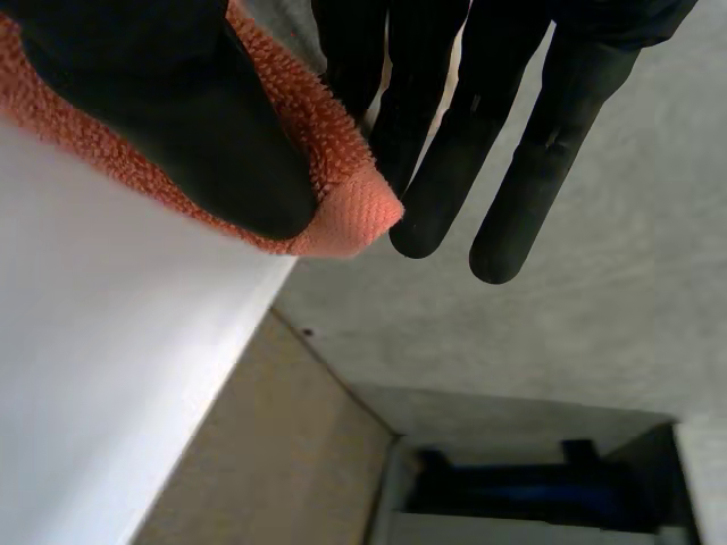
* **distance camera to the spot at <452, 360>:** 110 centimeters
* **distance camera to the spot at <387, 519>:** 135 centimeters
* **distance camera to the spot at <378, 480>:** 142 centimeters
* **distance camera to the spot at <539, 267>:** 84 centimeters
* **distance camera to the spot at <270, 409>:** 111 centimeters
